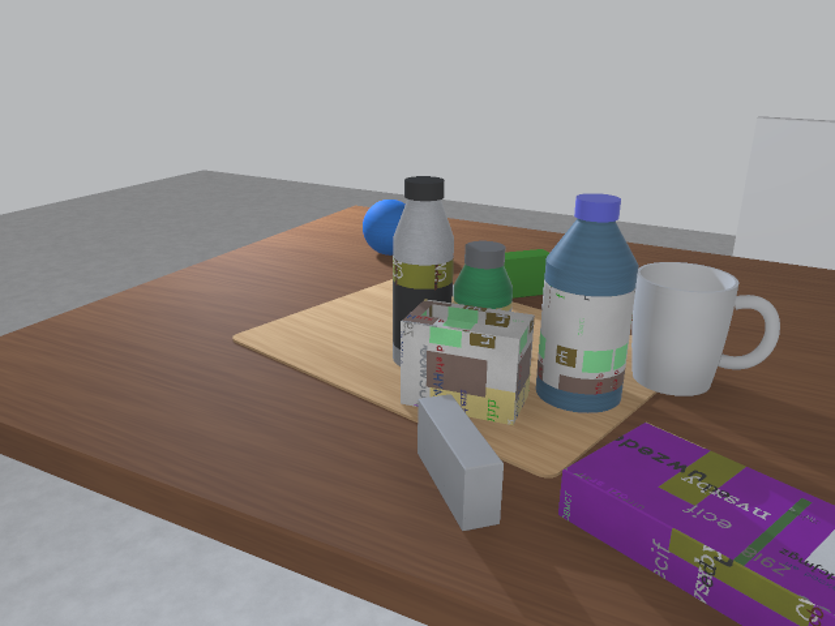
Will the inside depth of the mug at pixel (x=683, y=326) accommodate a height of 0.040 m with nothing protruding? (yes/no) yes
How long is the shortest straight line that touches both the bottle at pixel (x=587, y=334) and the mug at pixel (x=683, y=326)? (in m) 0.015 m
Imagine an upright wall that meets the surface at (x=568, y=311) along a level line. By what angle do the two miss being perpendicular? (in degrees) 90 degrees
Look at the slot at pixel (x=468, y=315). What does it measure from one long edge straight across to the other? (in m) 0.024 m
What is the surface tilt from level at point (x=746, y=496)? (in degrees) 0 degrees
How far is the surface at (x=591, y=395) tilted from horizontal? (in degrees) 89 degrees
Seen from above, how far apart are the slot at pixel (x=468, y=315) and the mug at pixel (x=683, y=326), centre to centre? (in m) 0.168 m
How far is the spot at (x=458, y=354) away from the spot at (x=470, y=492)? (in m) 0.127 m
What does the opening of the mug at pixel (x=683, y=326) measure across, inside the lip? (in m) 0.067 m
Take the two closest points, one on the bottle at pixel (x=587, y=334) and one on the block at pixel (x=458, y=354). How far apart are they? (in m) 0.007 m
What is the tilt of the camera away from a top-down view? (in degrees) 69 degrees
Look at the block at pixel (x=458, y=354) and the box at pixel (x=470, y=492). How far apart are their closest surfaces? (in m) 0.041 m
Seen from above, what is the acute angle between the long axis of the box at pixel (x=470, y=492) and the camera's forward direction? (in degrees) 18 degrees
